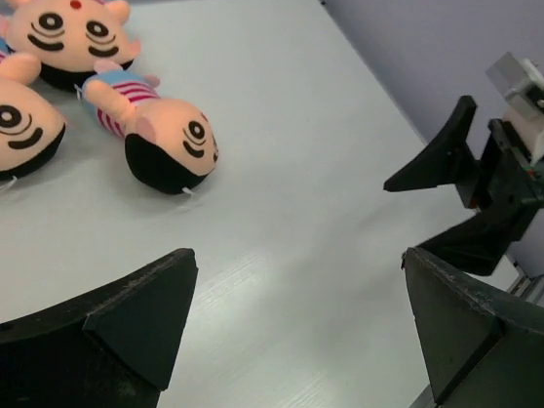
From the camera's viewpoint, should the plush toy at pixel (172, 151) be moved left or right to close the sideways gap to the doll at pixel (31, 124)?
left
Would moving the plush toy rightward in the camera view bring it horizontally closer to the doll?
no
